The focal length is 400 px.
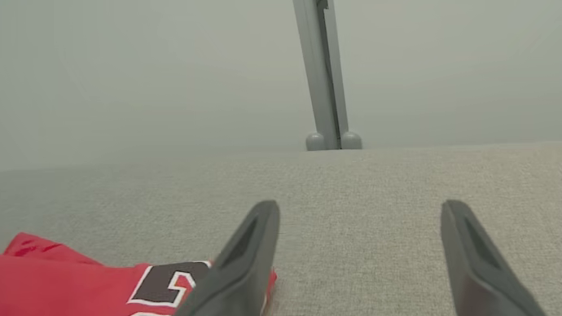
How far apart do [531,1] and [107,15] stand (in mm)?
734

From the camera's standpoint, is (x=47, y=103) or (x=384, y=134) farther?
(x=47, y=103)

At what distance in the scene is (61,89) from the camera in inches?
36.08

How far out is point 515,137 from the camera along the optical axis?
2.243 ft

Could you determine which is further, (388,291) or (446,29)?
(446,29)

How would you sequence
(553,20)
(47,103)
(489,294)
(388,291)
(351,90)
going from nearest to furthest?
(489,294)
(388,291)
(553,20)
(351,90)
(47,103)

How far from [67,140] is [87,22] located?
0.293m

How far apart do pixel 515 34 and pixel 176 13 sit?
58.5 cm

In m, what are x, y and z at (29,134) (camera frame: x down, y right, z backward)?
(-0.050, -0.559, -1.003)

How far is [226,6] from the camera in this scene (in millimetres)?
735

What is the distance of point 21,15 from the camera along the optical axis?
0.850 m

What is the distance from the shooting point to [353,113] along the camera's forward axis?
764 mm

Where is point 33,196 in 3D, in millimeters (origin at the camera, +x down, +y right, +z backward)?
(44, -272, -493)

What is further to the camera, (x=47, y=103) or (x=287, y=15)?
(x=47, y=103)

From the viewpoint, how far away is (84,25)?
0.827 m

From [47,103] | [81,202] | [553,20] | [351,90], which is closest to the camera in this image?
[81,202]

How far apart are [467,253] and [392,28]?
25.58 inches

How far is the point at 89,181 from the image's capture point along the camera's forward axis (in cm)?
50.5

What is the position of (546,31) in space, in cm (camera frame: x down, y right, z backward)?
(-20.6, 42.2, -59.1)

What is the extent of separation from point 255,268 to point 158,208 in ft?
1.110

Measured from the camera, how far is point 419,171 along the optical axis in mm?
379

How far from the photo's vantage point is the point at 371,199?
34.4 cm

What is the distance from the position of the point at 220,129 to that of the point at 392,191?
56.3cm
